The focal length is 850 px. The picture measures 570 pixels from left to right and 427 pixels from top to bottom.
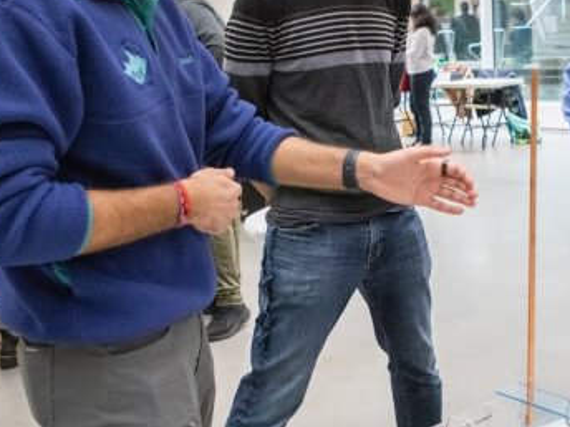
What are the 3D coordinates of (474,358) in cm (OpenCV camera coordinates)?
(79, 60, 352)

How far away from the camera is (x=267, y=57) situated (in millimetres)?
1907

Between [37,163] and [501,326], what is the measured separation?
10.4ft

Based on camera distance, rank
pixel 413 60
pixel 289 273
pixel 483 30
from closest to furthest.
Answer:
pixel 289 273, pixel 413 60, pixel 483 30

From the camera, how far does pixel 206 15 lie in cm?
374

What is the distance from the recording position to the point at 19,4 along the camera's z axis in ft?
3.52

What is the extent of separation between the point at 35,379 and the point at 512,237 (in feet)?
15.3

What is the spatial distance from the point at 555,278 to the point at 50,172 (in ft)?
12.7

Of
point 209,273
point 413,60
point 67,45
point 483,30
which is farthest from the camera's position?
point 483,30

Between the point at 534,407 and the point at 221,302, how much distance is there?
294 centimetres

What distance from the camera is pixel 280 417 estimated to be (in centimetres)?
187

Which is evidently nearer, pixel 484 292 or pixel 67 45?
pixel 67 45

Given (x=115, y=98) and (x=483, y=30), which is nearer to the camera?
(x=115, y=98)

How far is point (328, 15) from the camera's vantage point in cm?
186

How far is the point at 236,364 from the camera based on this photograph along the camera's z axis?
3.65 metres

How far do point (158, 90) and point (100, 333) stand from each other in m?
0.35

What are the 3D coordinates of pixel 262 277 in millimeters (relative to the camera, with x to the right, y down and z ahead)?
(-47, 143, 1963)

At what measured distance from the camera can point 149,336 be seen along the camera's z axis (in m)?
1.25

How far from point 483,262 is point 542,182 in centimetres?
261

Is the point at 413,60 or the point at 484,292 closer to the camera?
the point at 484,292

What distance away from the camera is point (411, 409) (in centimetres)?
204

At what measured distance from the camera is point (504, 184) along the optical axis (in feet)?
23.9

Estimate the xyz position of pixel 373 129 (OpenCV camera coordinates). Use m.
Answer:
(0.20, -0.19, 1.89)
